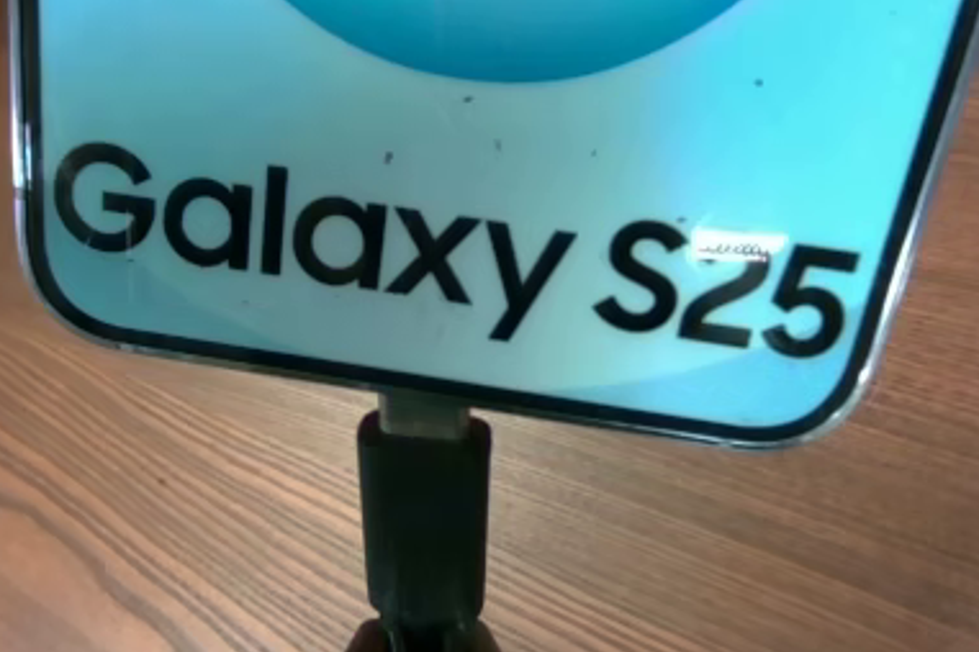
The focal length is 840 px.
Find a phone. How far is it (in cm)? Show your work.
Pixel: (481, 147)
Edge pixels: (16, 169), (936, 169)
Span in pixels = 936 − 16 = 920 px
Physical span ≈ 7.7 cm
Distance = focal length × physical span / span in pixels = 840 × 7.7 / 920 = 7.0 cm
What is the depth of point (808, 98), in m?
0.063
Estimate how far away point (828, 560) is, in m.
0.336
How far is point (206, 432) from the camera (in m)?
0.498
